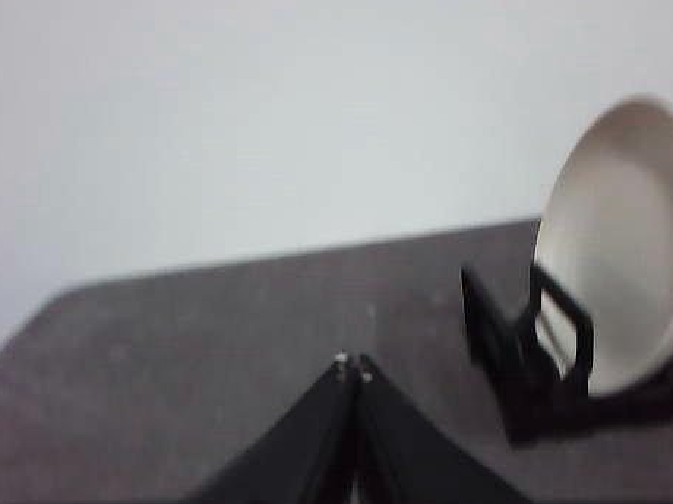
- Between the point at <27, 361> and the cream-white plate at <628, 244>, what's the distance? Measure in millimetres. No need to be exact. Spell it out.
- five hundred sixty-three millimetres
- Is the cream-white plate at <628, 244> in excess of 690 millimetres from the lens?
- no
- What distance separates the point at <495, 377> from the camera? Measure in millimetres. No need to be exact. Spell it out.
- four hundred eighty-five millimetres
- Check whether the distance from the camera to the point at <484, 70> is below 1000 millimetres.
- yes
